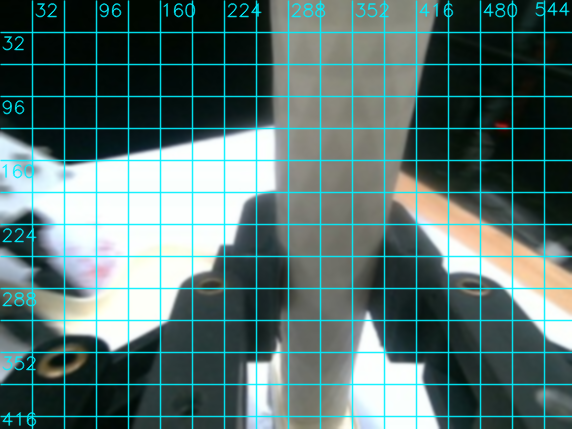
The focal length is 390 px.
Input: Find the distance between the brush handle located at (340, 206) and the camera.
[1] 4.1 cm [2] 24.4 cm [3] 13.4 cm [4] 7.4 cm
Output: 4
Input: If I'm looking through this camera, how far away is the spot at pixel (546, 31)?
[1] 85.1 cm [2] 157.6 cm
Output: 2
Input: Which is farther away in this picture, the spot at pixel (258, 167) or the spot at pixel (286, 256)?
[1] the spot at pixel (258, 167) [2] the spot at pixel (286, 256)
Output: 1
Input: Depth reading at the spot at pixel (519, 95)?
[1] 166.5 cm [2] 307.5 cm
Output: 1
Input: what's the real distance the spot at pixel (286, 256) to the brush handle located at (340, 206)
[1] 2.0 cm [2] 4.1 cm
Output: 1
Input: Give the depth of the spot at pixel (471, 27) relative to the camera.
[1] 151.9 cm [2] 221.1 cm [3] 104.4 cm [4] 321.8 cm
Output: 1
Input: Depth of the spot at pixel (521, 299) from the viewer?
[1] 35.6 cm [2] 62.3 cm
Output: 1
